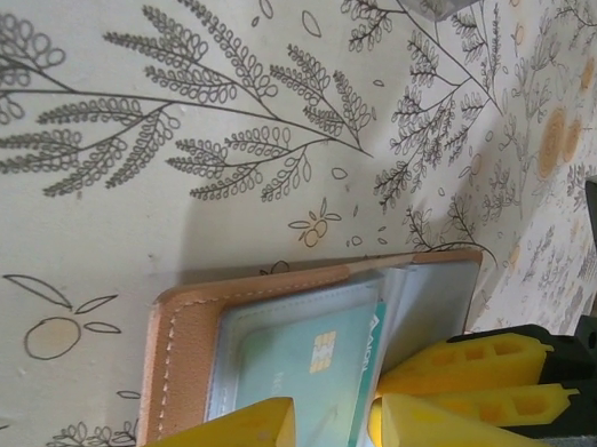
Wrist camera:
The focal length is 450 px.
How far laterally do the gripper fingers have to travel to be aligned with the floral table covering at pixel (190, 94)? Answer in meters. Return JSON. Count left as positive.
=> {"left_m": 0.028}
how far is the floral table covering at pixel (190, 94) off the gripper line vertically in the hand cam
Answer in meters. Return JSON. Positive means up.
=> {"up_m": 0.063}
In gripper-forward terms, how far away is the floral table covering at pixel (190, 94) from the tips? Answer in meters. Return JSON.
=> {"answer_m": 0.018}
